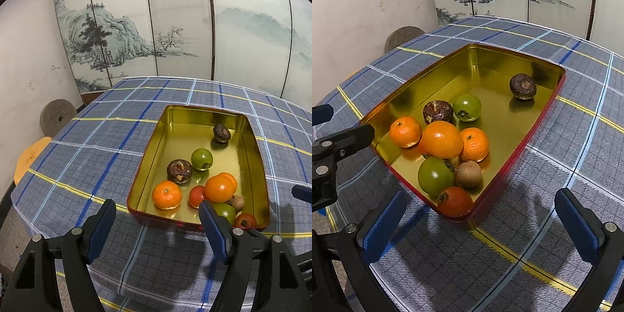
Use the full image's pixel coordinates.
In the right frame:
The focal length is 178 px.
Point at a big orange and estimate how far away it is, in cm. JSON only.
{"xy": [441, 139], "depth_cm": 15.2}
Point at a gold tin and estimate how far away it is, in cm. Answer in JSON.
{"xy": [412, 92], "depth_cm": 23.8}
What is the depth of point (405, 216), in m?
0.159
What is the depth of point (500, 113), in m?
0.237
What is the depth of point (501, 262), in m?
0.128
